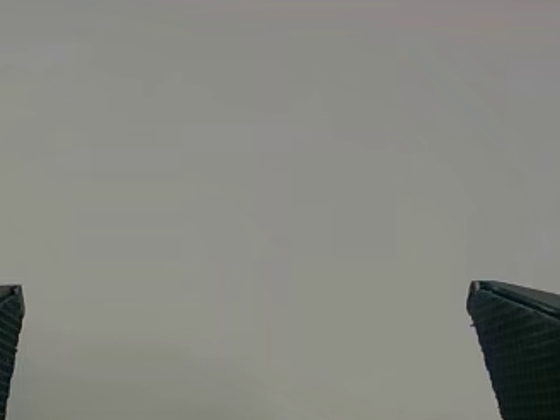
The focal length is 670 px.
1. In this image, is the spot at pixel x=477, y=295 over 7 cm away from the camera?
Yes.
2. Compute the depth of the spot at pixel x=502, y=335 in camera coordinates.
Around 9.9 cm.
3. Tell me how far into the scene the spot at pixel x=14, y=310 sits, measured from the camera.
Around 9.7 cm.
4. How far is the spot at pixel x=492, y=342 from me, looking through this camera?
Around 10.2 cm.
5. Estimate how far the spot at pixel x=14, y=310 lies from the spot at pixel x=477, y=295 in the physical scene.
Around 6.9 cm.
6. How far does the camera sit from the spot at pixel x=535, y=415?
Around 9.2 cm.
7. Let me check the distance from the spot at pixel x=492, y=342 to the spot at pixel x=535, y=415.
Around 1.3 cm.
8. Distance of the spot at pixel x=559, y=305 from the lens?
Around 8.9 cm.
